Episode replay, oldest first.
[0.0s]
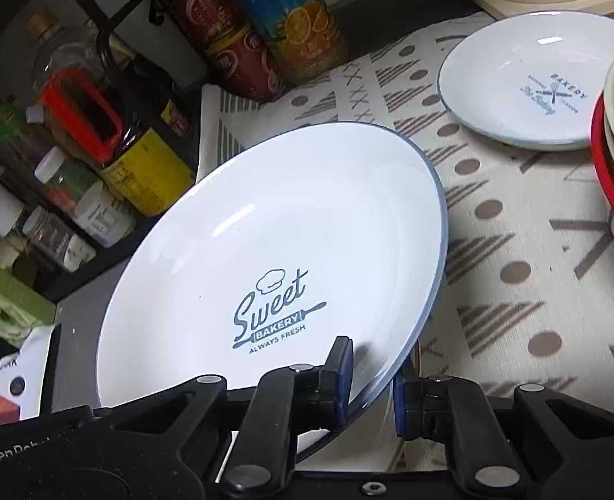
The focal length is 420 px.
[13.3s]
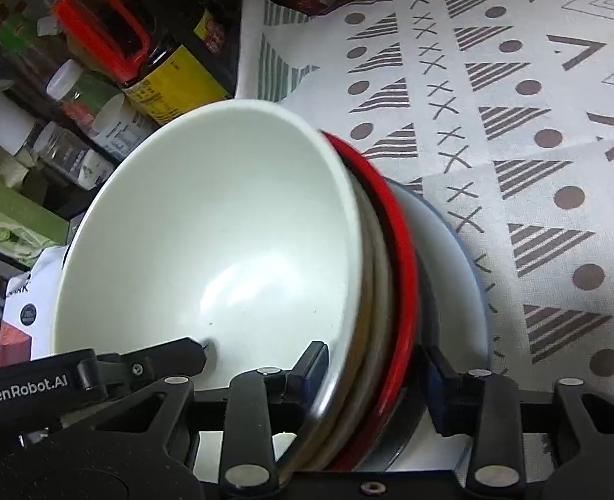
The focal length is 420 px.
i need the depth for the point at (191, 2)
~29.6 cm

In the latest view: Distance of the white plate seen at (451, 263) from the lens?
~17.2 cm

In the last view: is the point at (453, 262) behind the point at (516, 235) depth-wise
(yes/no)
No

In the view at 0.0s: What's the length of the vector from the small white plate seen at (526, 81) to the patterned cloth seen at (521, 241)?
~15.0 cm

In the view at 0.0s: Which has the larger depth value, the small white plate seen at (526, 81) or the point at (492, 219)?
The small white plate seen at (526, 81)

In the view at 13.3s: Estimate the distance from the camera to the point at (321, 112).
~31.4 cm

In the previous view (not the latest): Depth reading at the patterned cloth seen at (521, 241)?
~21.7 cm

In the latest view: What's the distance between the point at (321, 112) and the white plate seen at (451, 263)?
~18.7 cm

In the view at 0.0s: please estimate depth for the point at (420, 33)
~38.3 cm

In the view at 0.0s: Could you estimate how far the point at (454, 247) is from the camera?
~23.8 cm

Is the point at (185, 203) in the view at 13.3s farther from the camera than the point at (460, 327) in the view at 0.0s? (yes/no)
No

